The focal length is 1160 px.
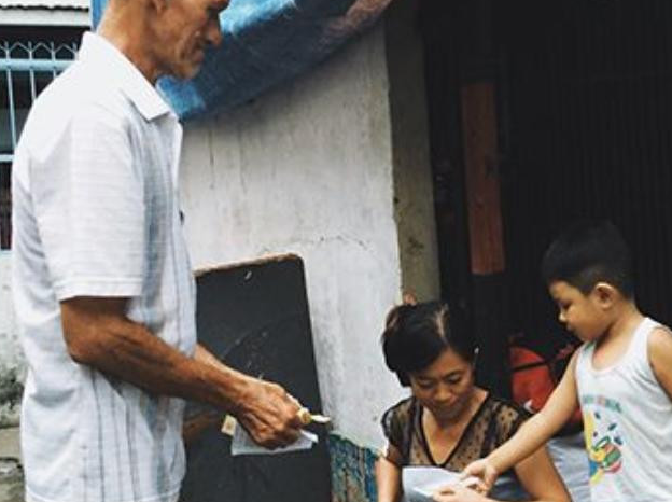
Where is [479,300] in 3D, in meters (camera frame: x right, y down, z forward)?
(0.55, 0.19, 4.39)

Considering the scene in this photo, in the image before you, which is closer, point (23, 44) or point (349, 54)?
point (349, 54)

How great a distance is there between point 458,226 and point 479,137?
353 millimetres

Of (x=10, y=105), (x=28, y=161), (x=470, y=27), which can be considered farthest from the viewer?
(x=10, y=105)

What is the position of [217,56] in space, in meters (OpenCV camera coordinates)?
(-0.49, -0.80, 4.88)

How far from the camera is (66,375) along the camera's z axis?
2.24 m

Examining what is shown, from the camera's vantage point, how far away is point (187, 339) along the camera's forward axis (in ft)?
7.67

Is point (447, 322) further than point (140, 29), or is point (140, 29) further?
point (447, 322)

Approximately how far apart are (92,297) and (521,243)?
2809 mm

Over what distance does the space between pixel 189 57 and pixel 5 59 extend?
8.66 m

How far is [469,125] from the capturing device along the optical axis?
438 cm

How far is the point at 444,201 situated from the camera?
4.43m

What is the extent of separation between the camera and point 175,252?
2332 millimetres

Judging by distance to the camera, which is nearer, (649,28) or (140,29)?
(140,29)

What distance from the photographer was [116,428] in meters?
2.26

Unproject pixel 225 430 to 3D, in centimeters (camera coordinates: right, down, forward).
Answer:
(-32, 53, 345)

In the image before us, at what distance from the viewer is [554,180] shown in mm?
4680

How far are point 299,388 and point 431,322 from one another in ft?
5.76

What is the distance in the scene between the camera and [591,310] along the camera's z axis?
2.96 metres

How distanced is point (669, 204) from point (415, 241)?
3.45 ft

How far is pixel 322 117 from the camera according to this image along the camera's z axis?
15.7 ft

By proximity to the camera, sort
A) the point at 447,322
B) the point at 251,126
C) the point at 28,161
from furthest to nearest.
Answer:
the point at 251,126 > the point at 447,322 > the point at 28,161

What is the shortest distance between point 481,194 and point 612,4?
0.90 m
